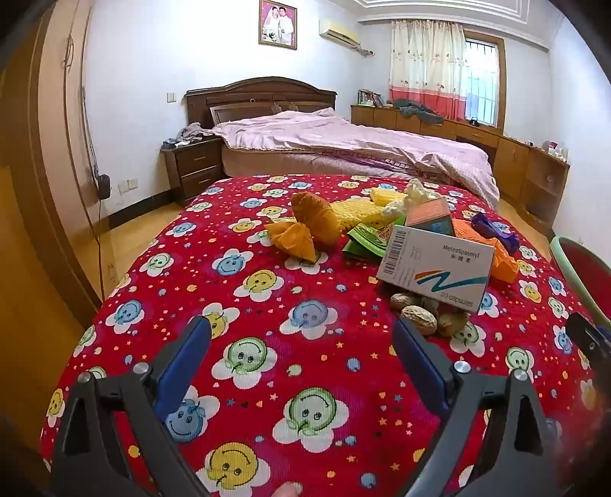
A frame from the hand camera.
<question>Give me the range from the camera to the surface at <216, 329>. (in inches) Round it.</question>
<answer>6</answer>
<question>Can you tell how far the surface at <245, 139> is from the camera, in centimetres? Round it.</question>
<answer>158</answer>
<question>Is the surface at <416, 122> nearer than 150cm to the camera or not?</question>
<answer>No</answer>
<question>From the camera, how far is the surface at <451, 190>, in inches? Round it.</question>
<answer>16</answer>
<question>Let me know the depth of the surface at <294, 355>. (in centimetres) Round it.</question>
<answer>14</answer>
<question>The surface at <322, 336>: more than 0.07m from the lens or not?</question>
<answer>Yes</answer>
